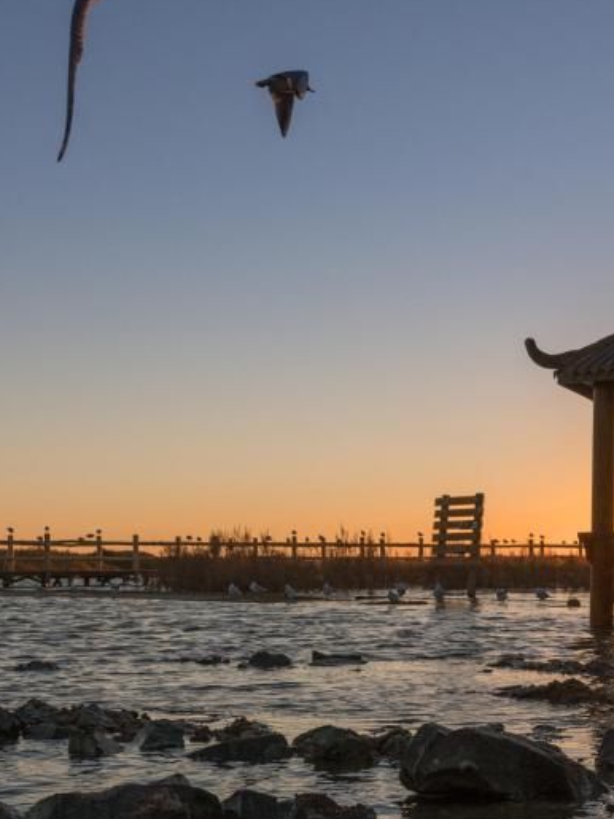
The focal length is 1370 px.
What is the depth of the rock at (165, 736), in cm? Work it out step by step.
Opposite edges: (137, 738), (187, 735)
Real size ≈ 41.5 cm
Apparent size = sqrt((187 - 137)^2 + (738 - 735)^2) = 50 px
Distance from the camera = focal length * real size / apparent size = 1370 * 41.5 / 50 = 1137.1 cm
